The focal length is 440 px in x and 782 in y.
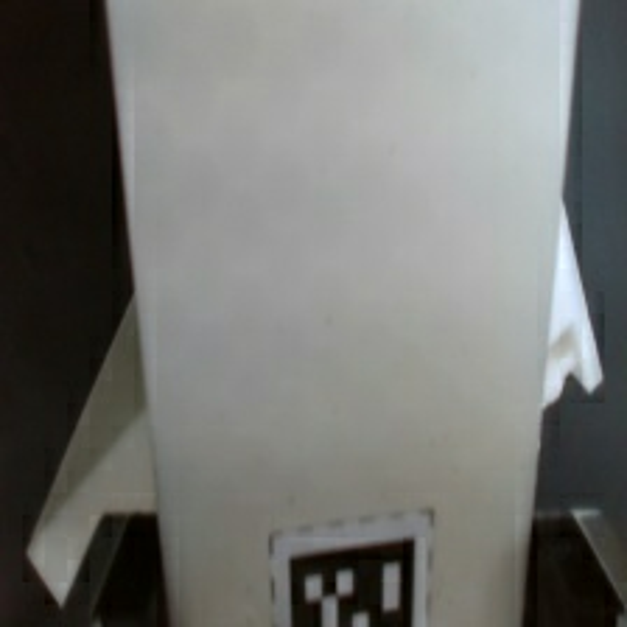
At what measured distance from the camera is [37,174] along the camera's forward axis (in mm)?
207

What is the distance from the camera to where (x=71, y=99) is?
0.203 meters

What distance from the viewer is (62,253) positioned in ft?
0.704

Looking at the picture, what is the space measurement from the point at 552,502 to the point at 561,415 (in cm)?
3.4

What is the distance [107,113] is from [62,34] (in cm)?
2.6

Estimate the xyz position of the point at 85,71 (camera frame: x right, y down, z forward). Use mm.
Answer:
(-106, -61, 202)

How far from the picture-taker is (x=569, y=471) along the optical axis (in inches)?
10.88

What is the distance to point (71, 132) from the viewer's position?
206 millimetres

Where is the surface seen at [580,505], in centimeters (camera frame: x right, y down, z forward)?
(16.7, 7.0, 28.2)

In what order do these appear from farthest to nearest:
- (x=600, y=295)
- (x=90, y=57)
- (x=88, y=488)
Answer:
(x=600, y=295) > (x=90, y=57) > (x=88, y=488)

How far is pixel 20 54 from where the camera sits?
0.198m

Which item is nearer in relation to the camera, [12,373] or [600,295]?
[12,373]

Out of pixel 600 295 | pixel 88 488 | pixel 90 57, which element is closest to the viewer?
pixel 88 488

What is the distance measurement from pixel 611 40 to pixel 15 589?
36.0cm

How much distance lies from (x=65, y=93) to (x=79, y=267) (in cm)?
4.6

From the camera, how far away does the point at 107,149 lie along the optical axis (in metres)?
0.209

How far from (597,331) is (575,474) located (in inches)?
2.10

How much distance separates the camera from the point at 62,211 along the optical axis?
21.1 cm

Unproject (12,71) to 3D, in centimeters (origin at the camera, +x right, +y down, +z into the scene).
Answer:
(-13.7, -6.0, 19.9)

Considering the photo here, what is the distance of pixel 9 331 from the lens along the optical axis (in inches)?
8.58

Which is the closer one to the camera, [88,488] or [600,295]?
[88,488]

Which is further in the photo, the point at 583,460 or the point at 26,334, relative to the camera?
the point at 583,460
